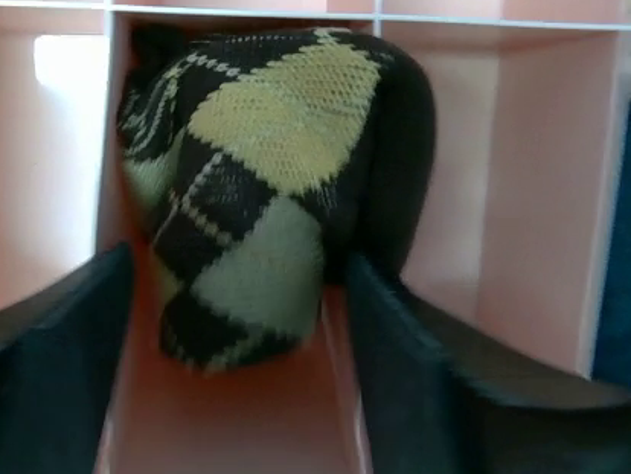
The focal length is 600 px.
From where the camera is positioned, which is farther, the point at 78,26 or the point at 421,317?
the point at 78,26

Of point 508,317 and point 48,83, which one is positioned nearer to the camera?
point 48,83

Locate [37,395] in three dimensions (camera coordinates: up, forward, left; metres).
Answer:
(-0.025, 0.093, 0.044)

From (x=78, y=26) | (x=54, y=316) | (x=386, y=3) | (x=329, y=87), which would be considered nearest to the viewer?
(x=54, y=316)

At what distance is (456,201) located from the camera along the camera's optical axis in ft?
0.700

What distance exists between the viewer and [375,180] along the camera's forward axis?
0.419 feet

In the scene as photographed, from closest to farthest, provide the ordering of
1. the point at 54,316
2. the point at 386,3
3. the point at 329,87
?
the point at 54,316, the point at 329,87, the point at 386,3

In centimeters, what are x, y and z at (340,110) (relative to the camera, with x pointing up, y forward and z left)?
(2.6, 12.0, -0.5)

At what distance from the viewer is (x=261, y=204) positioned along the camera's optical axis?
0.399 ft

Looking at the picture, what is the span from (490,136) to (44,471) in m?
0.170

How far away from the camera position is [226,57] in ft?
0.396

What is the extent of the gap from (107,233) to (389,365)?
71mm

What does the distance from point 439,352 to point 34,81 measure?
160 mm

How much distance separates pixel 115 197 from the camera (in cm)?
13.9

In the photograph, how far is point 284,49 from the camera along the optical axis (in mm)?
120

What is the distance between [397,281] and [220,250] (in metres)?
0.037

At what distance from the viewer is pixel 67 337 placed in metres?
0.106

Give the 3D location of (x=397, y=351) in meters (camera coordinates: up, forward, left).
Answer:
(-0.019, 0.106, -0.014)

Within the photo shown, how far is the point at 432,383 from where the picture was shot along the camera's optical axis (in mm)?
85

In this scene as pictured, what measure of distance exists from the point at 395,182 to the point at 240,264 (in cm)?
3.7

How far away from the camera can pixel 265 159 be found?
120 millimetres

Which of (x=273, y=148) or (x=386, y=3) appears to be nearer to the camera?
(x=273, y=148)
